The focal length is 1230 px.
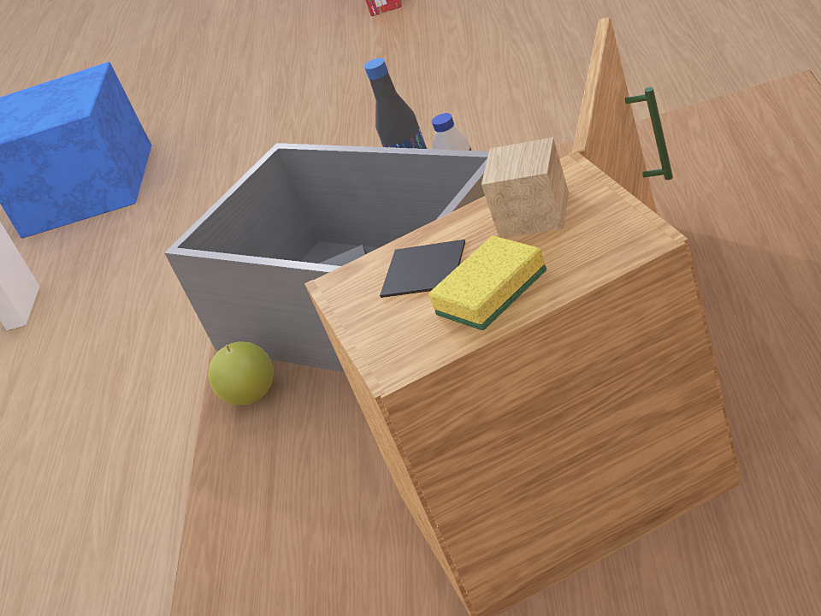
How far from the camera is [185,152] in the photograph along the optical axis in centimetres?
377.3

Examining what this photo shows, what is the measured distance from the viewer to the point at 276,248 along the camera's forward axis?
1.779 metres

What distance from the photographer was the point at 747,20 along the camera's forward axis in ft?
10.878

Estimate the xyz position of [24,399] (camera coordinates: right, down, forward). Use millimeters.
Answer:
(-926, 221, 2957)

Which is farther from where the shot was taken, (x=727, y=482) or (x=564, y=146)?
(x=564, y=146)

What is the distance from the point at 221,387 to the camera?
5.092 feet

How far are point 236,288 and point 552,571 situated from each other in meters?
0.601

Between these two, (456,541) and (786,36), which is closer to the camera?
(456,541)

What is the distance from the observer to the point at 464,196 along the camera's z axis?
149.7cm

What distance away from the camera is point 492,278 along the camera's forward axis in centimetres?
106.4

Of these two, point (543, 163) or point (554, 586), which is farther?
point (554, 586)

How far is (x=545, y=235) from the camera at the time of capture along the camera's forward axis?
1.136 meters

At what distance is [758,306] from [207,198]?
2.298 meters

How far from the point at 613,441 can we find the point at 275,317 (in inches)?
22.84

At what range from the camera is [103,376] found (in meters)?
2.931

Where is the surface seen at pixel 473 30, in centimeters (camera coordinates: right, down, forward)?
(19.5, -86.0, 381.9)

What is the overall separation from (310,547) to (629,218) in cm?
51.9
